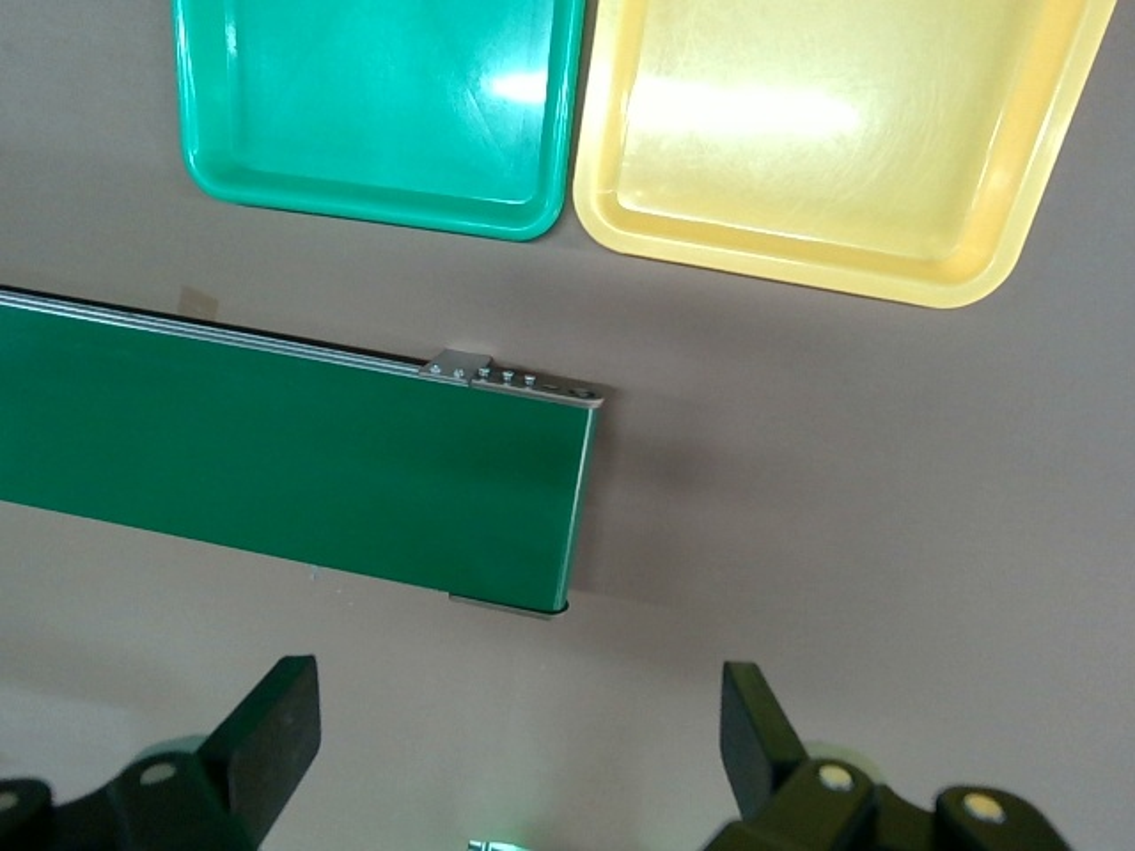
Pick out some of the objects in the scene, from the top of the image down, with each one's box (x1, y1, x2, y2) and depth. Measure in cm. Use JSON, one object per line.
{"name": "yellow plastic tray", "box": [575, 0, 1114, 307], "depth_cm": 40.9}
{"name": "green plastic tray", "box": [174, 0, 585, 239], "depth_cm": 43.6}
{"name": "green plastic tray", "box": [0, 289, 601, 613], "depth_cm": 45.2}

